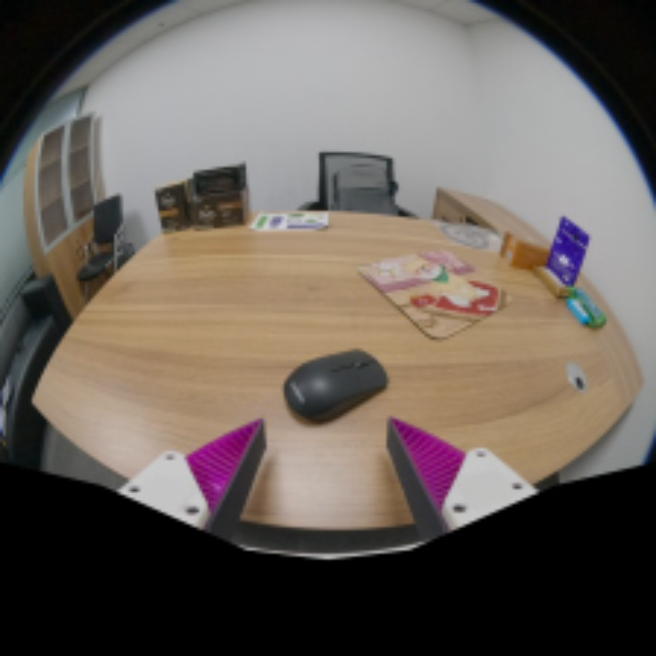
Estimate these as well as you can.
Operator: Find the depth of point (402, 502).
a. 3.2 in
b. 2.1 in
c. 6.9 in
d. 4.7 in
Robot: c.
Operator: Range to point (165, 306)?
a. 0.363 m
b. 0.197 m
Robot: a.
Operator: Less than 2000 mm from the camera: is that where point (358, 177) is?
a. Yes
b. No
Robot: a.
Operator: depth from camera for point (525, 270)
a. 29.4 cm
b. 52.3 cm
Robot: b.
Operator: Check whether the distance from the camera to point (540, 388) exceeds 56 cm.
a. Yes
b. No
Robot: b.
